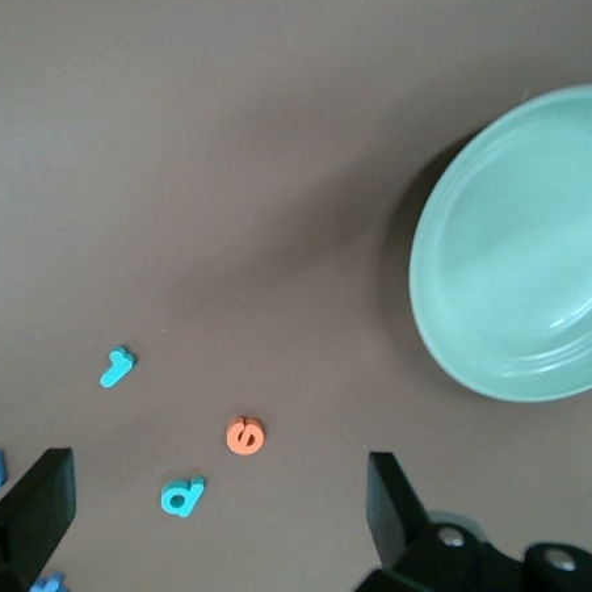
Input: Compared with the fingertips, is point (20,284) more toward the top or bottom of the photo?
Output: Point (20,284) is nearer the top of the photo than the fingertips.
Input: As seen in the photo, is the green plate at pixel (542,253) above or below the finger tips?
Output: The green plate at pixel (542,253) appears above the finger tips in the photo.
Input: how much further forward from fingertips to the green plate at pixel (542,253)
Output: The green plate at pixel (542,253) is 16.5 cm ahead.
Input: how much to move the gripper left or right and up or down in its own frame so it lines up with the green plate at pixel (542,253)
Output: To line the gripper up with the green plate at pixel (542,253) in its own frame, it should move 19.4 cm to the right and 5.7 cm up.
